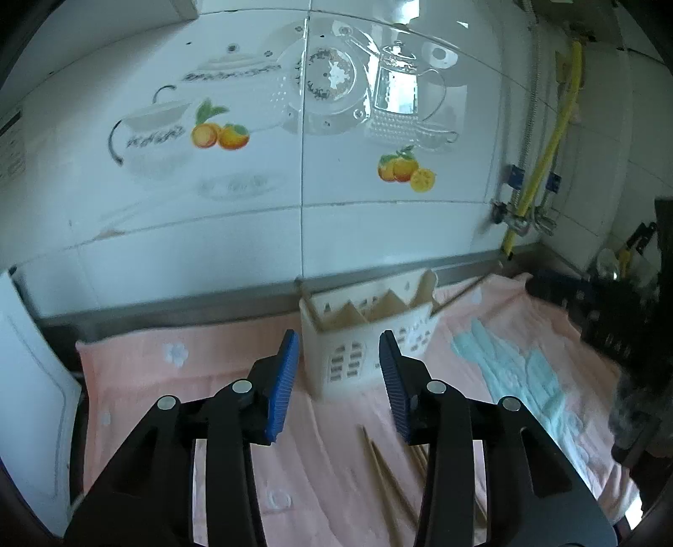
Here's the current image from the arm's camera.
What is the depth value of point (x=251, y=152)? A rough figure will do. Looks like 10 inches.
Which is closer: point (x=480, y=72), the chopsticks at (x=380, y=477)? The chopsticks at (x=380, y=477) is closest.
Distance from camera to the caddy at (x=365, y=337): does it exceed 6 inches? Yes.
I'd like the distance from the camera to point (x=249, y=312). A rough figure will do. Around 13 inches.
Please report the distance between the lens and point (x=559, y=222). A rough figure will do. 20 inches, roughly.
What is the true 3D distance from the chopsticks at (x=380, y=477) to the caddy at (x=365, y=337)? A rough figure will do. Close to 7 inches.
